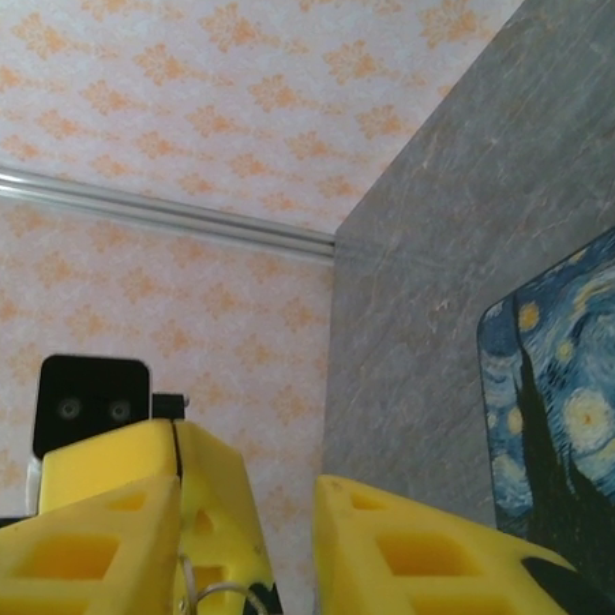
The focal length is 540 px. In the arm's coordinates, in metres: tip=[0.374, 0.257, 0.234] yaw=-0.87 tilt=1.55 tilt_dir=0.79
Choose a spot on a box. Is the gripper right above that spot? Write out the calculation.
Box: pixel (589, 412)
Spot straight below the gripper: right of the image
Error right in the image ≈ -0.029 m
Error up in the image ≈ 0.085 m
Image right, in the arm's axes = (cos(yaw), sin(yaw)) = (cos(-0.87), sin(-0.87)) = (0.645, -0.764)
Image up, in the arm's axes = (-sin(yaw), cos(yaw)) = (0.764, 0.645)
Move = error right × image right + error up × image up = -0.029 × (0.645, -0.764) + 0.085 × (0.764, 0.645) = (0.046, 0.077) m
Target = tip + move = (0.374, 0.257) + (0.046, 0.077) = (0.420, 0.334) m
Length of the move = √(0.046² + 0.077²) = 0.090 m
Lined up (within 0.02 m)? 0.090 ≥ 0.02, so no
